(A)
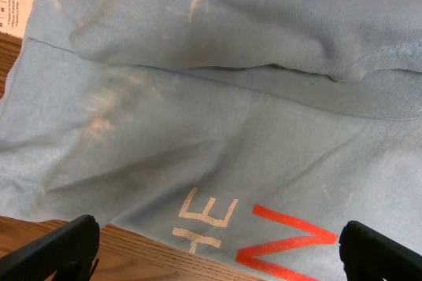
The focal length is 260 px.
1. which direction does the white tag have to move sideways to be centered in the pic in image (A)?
right
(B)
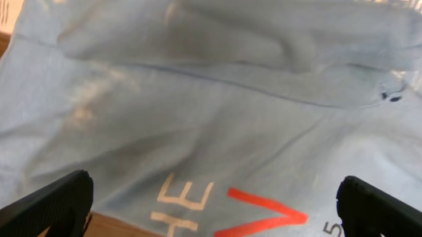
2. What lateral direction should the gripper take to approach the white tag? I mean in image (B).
left
